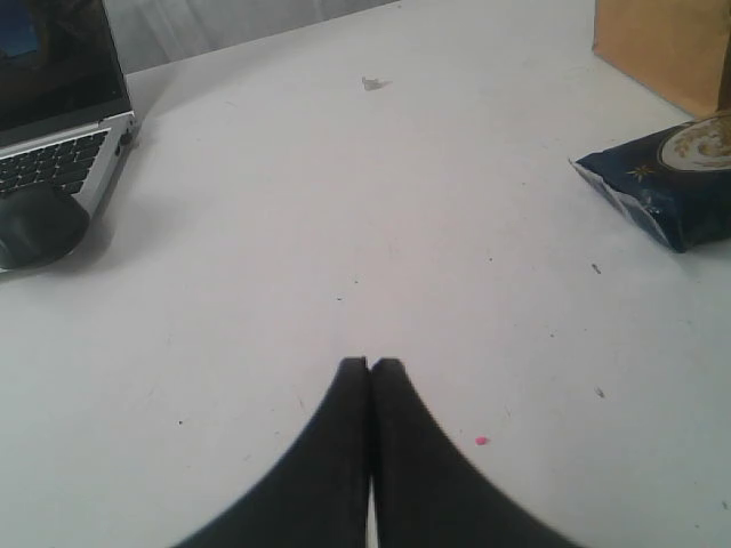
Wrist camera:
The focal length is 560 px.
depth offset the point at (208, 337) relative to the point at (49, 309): -6 centimetres
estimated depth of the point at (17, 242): 41 centimetres
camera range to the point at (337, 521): 6 centimetres
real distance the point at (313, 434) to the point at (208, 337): 27 centimetres
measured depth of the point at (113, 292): 40 centimetres
